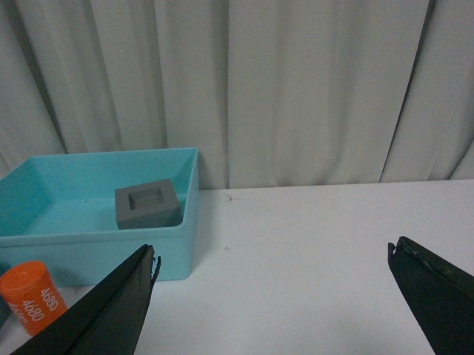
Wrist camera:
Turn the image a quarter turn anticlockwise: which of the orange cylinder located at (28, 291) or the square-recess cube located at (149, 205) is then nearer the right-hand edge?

the orange cylinder

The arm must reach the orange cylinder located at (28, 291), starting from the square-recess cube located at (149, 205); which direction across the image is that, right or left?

left

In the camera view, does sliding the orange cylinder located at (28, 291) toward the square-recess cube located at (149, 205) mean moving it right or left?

right

